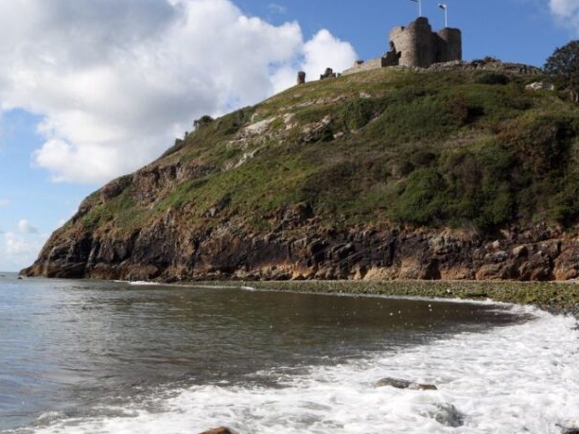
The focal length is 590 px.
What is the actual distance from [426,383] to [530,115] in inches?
2434

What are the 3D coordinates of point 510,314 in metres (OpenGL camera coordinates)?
(9.81, -4.37, -27.66)

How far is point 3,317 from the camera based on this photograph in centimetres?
2514

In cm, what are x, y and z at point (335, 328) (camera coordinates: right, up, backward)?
(164, -408, -2188)

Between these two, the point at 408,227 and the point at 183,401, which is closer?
the point at 183,401

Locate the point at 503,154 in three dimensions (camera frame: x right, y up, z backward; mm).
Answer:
(20289, 5941, -59092)

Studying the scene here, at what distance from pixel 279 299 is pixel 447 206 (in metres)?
23.1

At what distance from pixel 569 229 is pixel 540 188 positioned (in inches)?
248

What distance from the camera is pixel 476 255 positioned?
165 ft

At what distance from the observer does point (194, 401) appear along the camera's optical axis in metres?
10.2

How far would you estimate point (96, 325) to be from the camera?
22392mm

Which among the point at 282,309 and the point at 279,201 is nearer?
the point at 282,309

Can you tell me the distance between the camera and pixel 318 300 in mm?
36715

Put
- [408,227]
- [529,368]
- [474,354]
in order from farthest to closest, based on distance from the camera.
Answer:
[408,227]
[474,354]
[529,368]

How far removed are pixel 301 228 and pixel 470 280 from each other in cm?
1783

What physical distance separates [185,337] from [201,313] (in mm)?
8423

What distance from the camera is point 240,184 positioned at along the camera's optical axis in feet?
239

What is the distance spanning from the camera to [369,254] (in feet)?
180

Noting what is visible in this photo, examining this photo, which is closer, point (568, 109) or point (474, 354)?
point (474, 354)

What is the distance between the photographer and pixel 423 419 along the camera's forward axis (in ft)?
29.4

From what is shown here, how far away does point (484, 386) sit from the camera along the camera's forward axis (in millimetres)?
11492

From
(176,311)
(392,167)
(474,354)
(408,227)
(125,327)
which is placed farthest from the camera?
(392,167)

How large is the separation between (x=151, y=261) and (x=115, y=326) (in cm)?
5155
